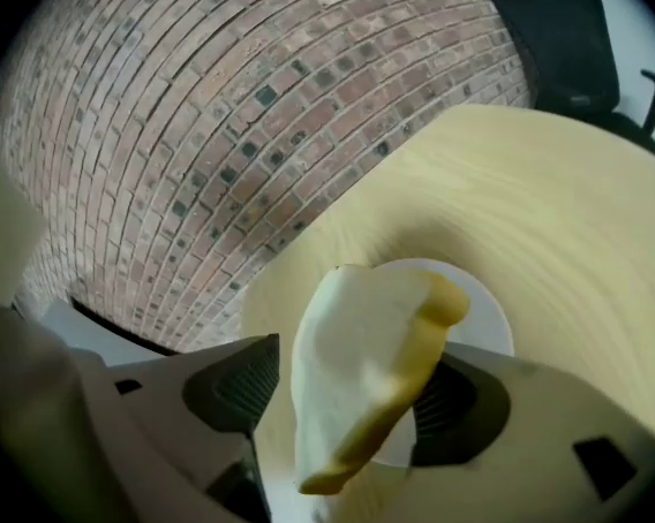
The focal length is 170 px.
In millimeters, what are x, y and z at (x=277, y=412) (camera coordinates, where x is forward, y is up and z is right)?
(163, -175, -60)

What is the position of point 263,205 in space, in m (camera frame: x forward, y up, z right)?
(0.481, 0.161, -0.187)

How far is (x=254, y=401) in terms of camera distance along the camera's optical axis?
0.066 meters

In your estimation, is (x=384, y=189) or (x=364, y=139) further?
(x=364, y=139)

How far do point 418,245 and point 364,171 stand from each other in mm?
408

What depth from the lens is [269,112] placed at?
0.330 m

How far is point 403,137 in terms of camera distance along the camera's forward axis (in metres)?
0.425

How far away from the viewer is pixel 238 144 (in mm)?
362

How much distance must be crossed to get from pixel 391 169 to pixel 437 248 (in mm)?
182

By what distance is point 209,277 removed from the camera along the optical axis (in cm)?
59.4

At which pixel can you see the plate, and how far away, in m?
(487, 313), 0.086 m

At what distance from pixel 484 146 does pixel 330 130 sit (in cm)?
36.3

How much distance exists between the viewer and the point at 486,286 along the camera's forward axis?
0.325 ft

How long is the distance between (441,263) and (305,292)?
0.177 metres

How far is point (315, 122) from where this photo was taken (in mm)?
367

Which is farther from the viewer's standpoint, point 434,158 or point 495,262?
point 434,158

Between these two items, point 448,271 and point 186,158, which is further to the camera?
point 186,158

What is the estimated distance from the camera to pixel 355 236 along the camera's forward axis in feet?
0.760
